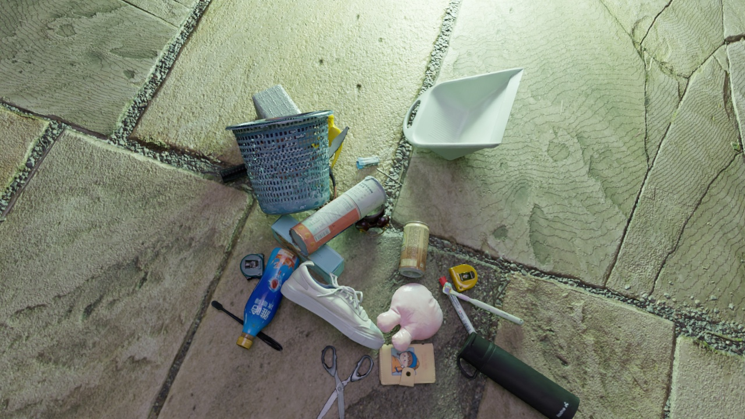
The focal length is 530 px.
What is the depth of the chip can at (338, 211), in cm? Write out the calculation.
Edges: (294, 244), (381, 185)
Actual span across the line of sight ≈ 22.3 cm
Apparent span = √((381 - 294)² + (244 - 185)²) = 105 px
Distance = focal length · actual span / apparent span = 530 · 22.3 / 105 = 112.6 cm
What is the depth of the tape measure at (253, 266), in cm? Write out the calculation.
Edges: (251, 253), (251, 279)
Actual span across the line of sight ≈ 5.7 cm
Apparent span = 279 - 253 = 26 px
Distance = focal length · actual span / apparent span = 530 · 5.7 / 26 = 116.2 cm
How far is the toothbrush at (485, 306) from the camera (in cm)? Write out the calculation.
Edges: (443, 285), (521, 324)
Actual span across the line of sight ≈ 19.0 cm
Apparent span = √((521 - 443)² + (324 - 285)²) = 87 px
Distance = focal length · actual span / apparent span = 530 · 19.0 / 87 = 115.7 cm
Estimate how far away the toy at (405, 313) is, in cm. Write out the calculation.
Edges: (380, 330), (430, 292)
Actual span across the line of sight ≈ 13.2 cm
Apparent span = √((430 - 380)² + (330 - 292)²) = 63 px
Distance = focal length · actual span / apparent span = 530 · 13.2 / 63 = 111.0 cm
